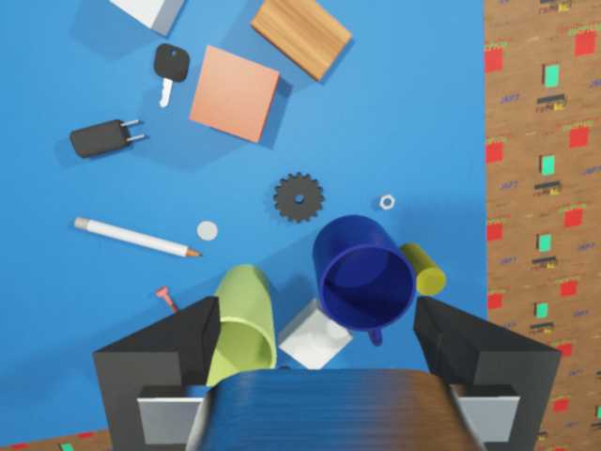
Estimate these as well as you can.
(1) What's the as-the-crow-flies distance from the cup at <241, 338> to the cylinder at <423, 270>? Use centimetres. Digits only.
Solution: 17.4
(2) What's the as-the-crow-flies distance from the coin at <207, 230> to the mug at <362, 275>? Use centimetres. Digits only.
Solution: 16.2
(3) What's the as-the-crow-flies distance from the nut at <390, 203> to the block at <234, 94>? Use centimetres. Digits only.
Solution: 17.6
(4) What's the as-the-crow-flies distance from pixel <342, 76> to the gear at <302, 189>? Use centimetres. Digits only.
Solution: 10.4
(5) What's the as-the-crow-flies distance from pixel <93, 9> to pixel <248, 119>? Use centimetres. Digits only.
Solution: 16.0
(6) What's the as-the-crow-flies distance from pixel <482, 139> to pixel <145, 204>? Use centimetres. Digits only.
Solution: 32.2
